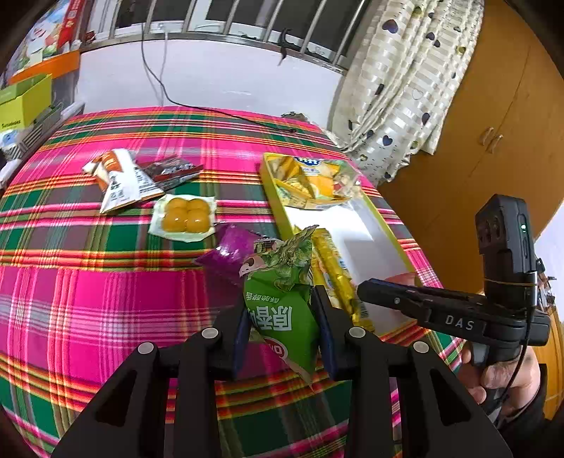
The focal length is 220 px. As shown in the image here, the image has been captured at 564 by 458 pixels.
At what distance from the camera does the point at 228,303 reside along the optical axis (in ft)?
0.60

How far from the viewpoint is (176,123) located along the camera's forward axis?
379 millimetres

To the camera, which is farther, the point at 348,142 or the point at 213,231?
the point at 348,142

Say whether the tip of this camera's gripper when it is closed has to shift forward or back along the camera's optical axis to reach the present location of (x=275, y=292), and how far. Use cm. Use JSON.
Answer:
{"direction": "back", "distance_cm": 3.7}

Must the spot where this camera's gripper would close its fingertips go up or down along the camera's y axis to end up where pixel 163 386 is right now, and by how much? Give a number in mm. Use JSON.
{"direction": "down", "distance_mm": 19}

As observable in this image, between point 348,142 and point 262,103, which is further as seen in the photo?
point 348,142

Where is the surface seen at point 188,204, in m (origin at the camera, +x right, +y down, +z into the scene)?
(-0.099, -0.035, 0.218)

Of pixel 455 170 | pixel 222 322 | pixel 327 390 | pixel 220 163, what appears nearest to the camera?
pixel 222 322

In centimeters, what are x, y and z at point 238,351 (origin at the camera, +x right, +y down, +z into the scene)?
(-1.6, 4.5, 7.5)

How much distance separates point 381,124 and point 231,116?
23.84 inches

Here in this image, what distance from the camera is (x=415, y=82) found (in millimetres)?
566

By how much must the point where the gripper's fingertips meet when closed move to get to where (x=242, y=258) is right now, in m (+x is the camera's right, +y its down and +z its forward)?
(-0.032, -0.016, 0.051)

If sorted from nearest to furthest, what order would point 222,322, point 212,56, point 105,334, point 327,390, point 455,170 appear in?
point 222,322 < point 105,334 < point 327,390 < point 212,56 < point 455,170

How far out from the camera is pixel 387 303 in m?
0.15

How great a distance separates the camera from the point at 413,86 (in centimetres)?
58.1

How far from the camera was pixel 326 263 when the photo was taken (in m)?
0.22

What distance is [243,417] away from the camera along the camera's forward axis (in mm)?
120

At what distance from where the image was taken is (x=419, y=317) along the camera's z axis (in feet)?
0.38

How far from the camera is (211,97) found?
24.53 inches

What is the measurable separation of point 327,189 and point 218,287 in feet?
0.57

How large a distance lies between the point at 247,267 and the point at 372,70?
84.7 centimetres

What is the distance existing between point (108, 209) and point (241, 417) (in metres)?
0.23

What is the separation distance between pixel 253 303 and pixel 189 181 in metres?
0.23

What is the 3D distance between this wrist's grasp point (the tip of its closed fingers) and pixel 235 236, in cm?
8.0

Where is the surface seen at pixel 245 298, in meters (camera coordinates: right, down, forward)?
(-0.016, 0.028, 0.095)

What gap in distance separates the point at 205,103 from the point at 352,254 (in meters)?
0.71

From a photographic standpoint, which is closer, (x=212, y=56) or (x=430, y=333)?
(x=430, y=333)
